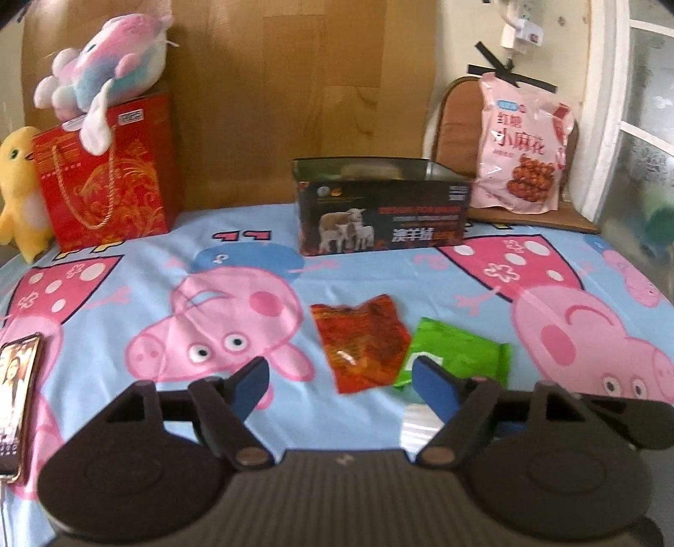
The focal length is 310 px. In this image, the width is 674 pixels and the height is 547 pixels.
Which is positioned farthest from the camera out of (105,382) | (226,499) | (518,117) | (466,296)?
(518,117)

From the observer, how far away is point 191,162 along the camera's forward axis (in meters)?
0.431

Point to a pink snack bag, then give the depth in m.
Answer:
(522, 145), 0.407 m

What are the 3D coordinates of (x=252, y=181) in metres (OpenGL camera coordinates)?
(-0.149, 0.174, -0.475)

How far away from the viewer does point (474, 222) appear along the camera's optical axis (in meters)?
0.438

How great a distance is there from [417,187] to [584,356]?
243 millimetres

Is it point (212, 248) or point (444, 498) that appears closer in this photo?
point (444, 498)

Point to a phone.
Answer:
(17, 400)

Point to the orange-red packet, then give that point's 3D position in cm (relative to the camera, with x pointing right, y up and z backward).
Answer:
(362,343), at (1.3, -4.0, -22.8)

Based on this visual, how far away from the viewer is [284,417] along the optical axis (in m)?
0.187

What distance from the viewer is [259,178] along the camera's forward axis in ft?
1.555

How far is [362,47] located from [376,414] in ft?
1.546

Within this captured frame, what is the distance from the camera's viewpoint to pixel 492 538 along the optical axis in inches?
1.37

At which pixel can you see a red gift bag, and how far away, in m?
(105,168), 0.298 m

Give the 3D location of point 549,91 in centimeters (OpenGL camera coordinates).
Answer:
(42.1, 40.7, -44.4)

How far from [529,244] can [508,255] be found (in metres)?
0.065

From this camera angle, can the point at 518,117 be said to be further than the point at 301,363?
Yes

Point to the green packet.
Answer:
(457,351)

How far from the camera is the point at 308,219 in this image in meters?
0.313

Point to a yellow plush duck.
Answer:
(19, 194)

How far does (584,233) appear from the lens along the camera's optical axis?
45.1 centimetres

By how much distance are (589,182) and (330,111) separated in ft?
1.996

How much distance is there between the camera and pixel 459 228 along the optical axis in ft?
1.179
